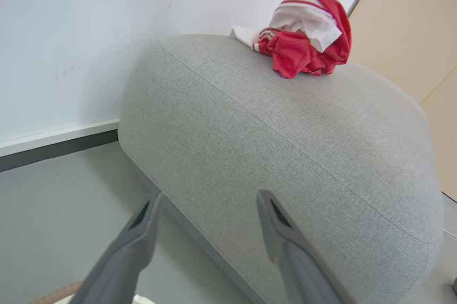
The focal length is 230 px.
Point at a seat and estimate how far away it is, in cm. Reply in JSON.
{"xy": [279, 140], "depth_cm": 29.6}
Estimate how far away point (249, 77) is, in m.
0.346
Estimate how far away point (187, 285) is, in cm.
45.7
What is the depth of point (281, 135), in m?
0.298
